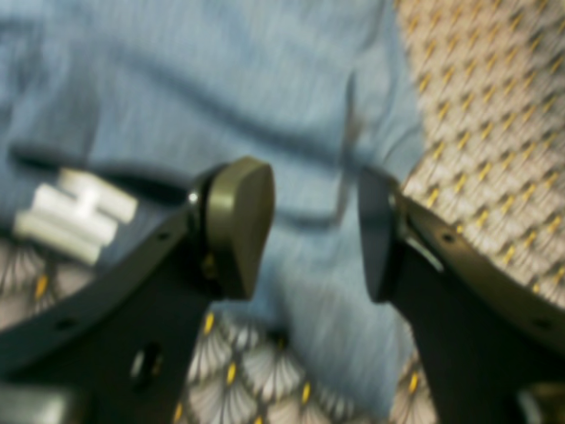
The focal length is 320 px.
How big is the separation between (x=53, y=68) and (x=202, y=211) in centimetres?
17.4

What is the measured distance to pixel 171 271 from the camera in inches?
3.02

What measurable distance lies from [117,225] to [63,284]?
0.035 metres

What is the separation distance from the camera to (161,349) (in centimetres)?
7.4

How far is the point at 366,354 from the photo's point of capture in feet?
0.559

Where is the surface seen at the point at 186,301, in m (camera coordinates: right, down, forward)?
(-0.024, 0.023, 0.084)

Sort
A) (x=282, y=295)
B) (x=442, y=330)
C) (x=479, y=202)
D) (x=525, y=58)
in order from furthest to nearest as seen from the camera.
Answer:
(x=525, y=58) > (x=479, y=202) > (x=282, y=295) > (x=442, y=330)

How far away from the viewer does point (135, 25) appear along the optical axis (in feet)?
0.696

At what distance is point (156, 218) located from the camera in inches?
6.88

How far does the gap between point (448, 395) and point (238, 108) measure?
0.185m

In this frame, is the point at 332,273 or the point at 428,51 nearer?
the point at 332,273

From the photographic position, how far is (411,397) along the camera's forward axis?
0.169m

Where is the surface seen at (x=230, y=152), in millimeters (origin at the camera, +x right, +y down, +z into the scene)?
(-30, -35, 195)

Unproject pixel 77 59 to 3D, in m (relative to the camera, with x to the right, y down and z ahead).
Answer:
(-0.118, -0.088, 0.196)

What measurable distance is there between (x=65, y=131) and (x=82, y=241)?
63 millimetres

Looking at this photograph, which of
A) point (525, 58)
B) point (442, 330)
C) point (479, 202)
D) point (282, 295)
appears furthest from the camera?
point (525, 58)

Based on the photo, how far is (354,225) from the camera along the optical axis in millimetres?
193

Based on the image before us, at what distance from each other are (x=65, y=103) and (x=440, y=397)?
0.718 feet

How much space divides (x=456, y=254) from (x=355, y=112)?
17.2 cm

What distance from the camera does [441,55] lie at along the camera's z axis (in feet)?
0.845

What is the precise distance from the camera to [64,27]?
0.662ft

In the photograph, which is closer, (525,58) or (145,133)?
(145,133)
